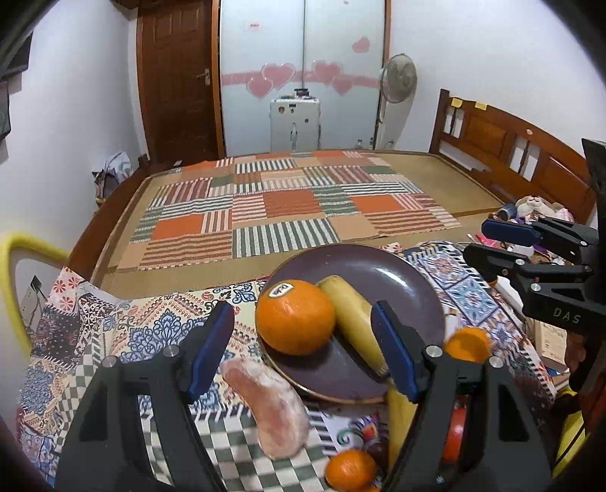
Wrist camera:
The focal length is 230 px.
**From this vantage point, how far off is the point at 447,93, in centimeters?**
Somewhere near 112.6 cm.

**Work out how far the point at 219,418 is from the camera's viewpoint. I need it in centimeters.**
It's about 15.0 cm away.

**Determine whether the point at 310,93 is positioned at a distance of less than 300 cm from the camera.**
Yes

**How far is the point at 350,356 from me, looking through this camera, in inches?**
Maybe 7.7 in.

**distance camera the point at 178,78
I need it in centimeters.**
That's 169.6 cm.

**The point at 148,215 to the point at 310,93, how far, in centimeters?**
About 168.1 cm, straight-line.

